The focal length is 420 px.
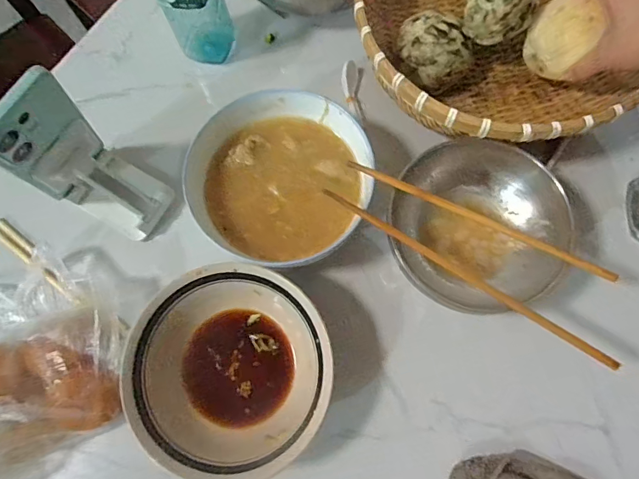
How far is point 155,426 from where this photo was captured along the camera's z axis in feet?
1.144

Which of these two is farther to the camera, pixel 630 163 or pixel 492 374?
pixel 630 163

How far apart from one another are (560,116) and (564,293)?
183 mm

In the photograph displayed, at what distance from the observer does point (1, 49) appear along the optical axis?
97.1 centimetres

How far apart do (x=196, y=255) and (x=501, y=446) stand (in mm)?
343

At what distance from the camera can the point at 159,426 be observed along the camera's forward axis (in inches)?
13.80

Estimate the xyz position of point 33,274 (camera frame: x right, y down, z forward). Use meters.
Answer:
(-0.292, 0.036, 0.431)

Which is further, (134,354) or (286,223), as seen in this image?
(286,223)

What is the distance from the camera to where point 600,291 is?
1.369ft

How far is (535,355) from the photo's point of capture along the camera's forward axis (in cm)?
38.8

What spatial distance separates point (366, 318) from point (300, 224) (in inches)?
4.47

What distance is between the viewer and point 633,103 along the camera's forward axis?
0.374m

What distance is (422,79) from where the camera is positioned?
17.33 inches

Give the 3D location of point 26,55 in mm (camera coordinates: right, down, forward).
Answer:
(-695, -437, 1001)

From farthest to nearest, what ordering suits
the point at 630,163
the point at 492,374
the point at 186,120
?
1. the point at 186,120
2. the point at 630,163
3. the point at 492,374

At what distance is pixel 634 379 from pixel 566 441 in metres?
0.089

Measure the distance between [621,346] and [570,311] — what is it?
5.3 centimetres

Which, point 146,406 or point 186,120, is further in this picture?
point 186,120

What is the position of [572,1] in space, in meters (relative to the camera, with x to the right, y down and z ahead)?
(0.244, -0.229, 0.406)

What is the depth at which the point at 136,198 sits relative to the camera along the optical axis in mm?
419

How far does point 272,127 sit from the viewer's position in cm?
42.8

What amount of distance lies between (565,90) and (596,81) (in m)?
0.029

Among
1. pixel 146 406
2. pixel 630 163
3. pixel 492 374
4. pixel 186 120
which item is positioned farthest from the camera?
pixel 186 120
